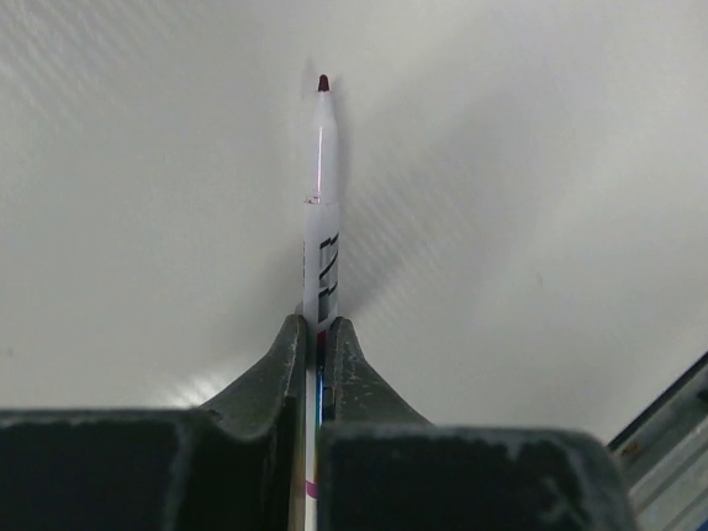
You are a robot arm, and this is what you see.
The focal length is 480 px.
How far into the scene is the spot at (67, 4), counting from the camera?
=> 11.0 centimetres
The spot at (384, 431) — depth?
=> 3.3 centimetres
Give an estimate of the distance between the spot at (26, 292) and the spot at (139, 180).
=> 4.2 centimetres
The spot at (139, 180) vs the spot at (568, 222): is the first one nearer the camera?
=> yes
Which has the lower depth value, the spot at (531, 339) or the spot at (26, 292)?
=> the spot at (26, 292)
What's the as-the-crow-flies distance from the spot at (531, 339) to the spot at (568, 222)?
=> 4.6 centimetres
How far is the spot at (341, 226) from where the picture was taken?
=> 14.7 centimetres
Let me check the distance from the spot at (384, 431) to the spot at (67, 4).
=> 12.6 centimetres
